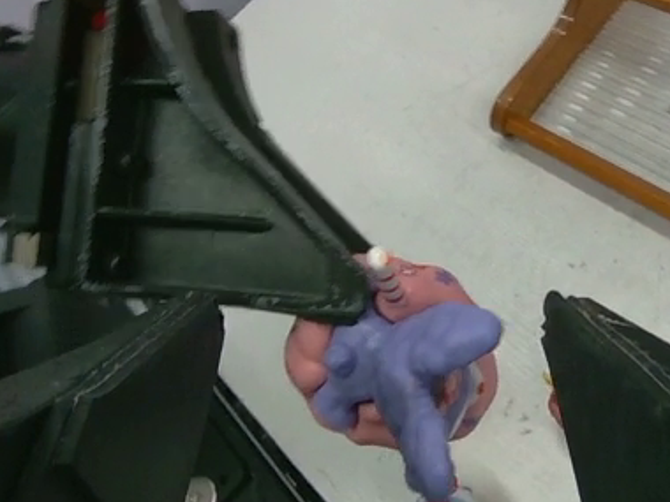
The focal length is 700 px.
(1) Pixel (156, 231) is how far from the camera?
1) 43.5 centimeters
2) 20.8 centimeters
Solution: 2
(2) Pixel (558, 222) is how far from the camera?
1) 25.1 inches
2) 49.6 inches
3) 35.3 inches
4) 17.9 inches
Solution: 4
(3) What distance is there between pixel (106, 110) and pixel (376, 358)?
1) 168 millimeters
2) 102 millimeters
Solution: 2
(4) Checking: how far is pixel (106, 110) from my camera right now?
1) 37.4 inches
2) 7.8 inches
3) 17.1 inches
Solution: 2
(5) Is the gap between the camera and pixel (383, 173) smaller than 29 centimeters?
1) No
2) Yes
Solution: 1
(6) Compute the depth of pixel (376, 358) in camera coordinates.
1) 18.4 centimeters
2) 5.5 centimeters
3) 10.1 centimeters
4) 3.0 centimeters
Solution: 1
